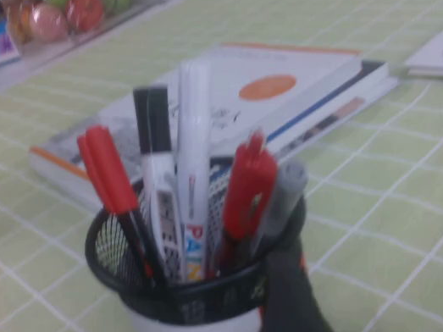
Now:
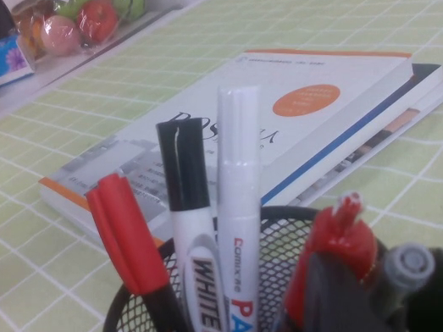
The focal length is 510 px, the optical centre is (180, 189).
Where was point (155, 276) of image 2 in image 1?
[127, 200]
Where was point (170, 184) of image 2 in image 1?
[141, 135]
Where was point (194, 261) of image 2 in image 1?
[158, 193]
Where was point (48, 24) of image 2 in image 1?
[37, 11]
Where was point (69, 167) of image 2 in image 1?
[56, 139]
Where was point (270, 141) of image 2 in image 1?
[234, 119]
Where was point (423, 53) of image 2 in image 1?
[377, 52]
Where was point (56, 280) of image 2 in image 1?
[42, 234]
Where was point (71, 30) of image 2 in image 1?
[59, 19]
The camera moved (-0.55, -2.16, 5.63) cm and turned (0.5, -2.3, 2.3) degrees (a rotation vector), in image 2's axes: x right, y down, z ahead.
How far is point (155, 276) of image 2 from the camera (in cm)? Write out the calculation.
Same point in image 1: (127, 200)
Lens distortion: small
Without the rotation = (127, 200) rotated by (-0.5, 2.3, -2.3) degrees = (148, 206)
Shift in y = 206 − 276 = -70 px
Pixels from centre = 206 − 189 = 17 px
Depth = (focal length × move down − pixels from centre × move ahead) / shift = (510 × (-2.16) − 17 × 5.63) / (-70) = (-1101.6 − 95.71) / (-70) = -1197.31 / (-70) = 17.1 cm
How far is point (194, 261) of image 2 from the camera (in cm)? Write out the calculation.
Same point in image 1: (158, 193)
Lens distortion: small
Without the rotation = (158, 193) rotated by (-0.5, 2.3, -2.3) degrees = (179, 198)
Shift in y = 198 − 261 = -63 px
Pixels from centre = 198 − 189 = 9 px
Depth = (focal length × move down − pixels from centre × move ahead) / shift = (510 × (-2.16) − 9 × 5.63) / (-63) = (-1101.6 − 50.67) / (-63) = -1152.27 / (-63) = 18.3 cm
